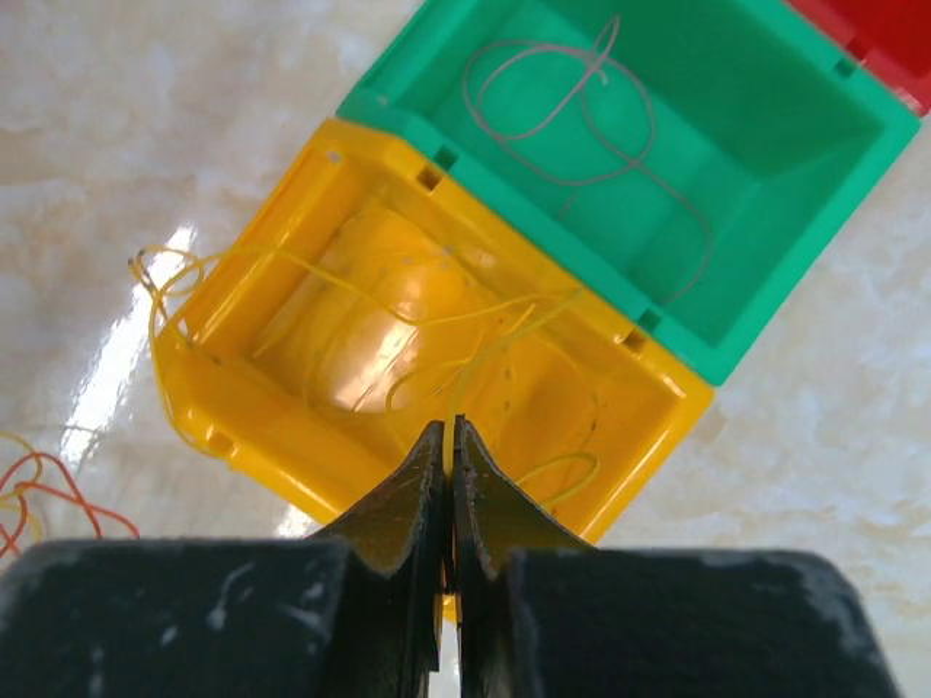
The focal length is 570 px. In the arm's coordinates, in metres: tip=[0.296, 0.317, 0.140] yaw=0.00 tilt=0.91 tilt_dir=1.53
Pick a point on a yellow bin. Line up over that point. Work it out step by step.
Yellow bin: pixel (306, 377)
Where the gripper would land: (441, 405)
Offset right in the image ≈ -0.062 m
Offset up in the image ≈ 0.013 m
Image right, in the arm's axes = (cos(yaw), sin(yaw)) = (cos(0.00), sin(0.00)) = (1.000, 0.000)
Image up, in the arm's axes = (-sin(yaw), cos(yaw)) = (0.000, 1.000)
Move = offset right × image right + offset up × image up = -0.062 × (1.000, 0.000) + 0.013 × (0.000, 1.000) = (-0.062, 0.013) m
Target = tip + move = (0.296, 0.317) + (-0.062, 0.013) = (0.234, 0.330) m
Distance to move = √((-0.062)² + 0.013²) = 0.063 m
Lined up before moving (within 0.02 m)? 0.063 ≥ 0.02, so no
